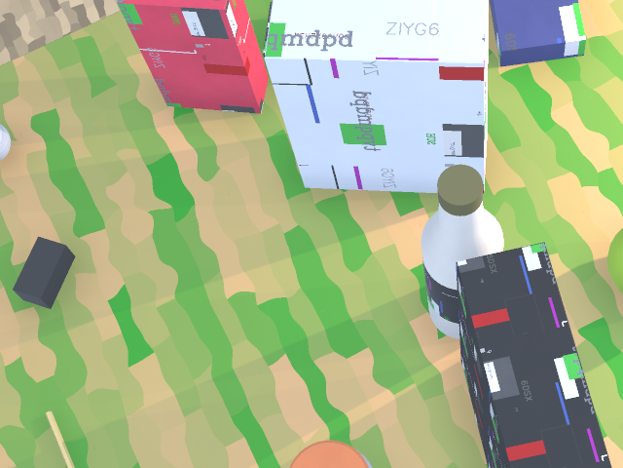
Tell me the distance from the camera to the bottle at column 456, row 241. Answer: 80.9 cm
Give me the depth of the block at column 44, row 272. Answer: 100.9 cm
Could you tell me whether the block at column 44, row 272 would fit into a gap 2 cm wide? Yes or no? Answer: No
